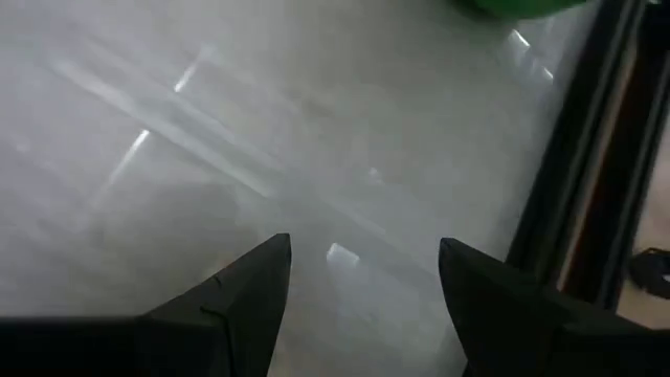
Comparing how far the point at x=642, y=117 and the point at x=551, y=247 are from the camera, the nearer is the point at x=551, y=247.
Looking through the camera, the point at x=455, y=234 is about 7 in away.
From the viewpoint of this photo, the point at x=94, y=301 is 5 in away.
